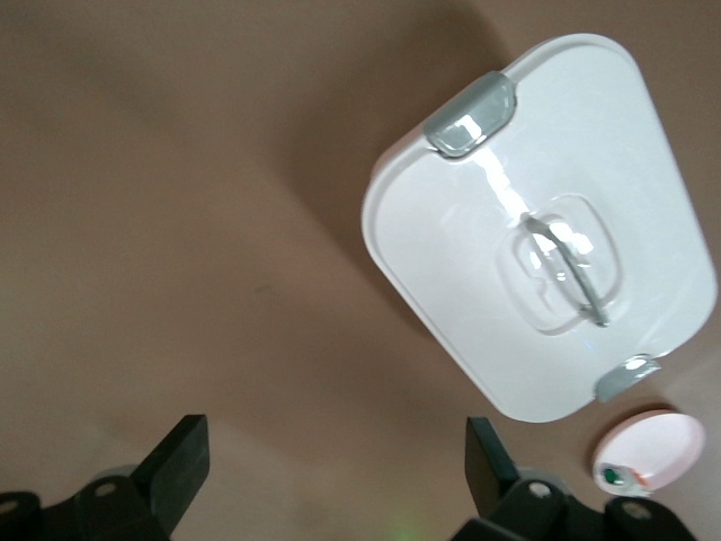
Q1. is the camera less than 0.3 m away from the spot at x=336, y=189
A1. no

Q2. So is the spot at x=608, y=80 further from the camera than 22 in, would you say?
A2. no

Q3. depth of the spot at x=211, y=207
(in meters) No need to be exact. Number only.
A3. 0.46

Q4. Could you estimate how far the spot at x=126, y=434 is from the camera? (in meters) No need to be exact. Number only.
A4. 0.57

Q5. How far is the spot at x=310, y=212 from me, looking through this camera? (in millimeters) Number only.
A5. 479

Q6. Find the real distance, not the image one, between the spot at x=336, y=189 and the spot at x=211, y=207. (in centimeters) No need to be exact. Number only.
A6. 13

